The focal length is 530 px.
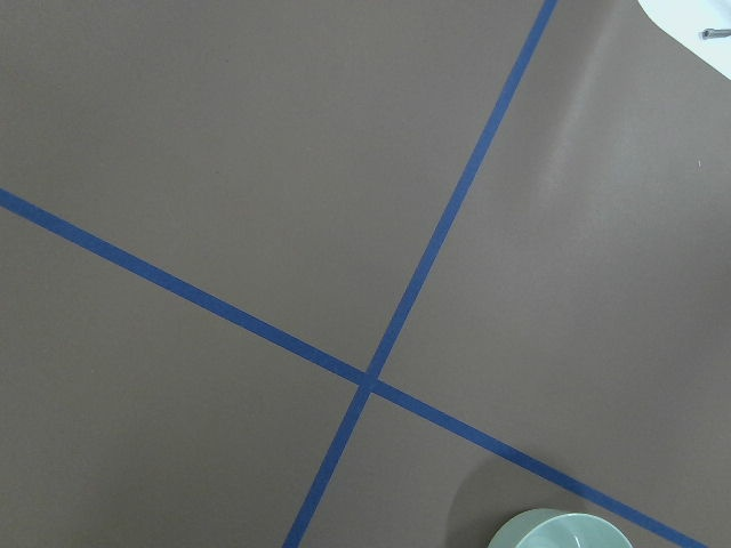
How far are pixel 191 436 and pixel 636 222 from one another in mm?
386

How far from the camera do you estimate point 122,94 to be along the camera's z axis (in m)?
0.353

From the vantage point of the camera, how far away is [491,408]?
40.1 centimetres

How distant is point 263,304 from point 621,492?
31.9cm

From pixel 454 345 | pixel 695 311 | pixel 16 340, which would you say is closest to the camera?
pixel 16 340

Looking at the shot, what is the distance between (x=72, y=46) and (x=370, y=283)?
0.254 m

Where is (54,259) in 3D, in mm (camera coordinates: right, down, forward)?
(-197, -11, 335)

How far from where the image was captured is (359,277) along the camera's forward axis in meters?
0.384

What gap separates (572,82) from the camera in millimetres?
443

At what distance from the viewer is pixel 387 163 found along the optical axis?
1.300ft

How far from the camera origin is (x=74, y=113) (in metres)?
0.345

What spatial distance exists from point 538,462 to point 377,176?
0.250 meters

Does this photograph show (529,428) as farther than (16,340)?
Yes

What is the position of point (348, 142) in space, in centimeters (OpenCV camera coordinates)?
(-1.3, -9.9, 39.0)

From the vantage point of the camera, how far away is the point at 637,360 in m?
0.436

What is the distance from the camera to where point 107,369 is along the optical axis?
33.8 cm

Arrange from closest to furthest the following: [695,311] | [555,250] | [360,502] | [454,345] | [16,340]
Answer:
[16,340] → [360,502] → [454,345] → [555,250] → [695,311]

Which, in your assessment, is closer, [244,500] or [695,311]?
[244,500]

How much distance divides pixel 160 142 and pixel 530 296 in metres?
0.293

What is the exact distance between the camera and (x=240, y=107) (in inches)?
14.65

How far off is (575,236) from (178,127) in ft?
1.025

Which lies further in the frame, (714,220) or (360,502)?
(714,220)

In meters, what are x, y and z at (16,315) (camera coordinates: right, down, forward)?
(-0.216, 0.024, 0.327)
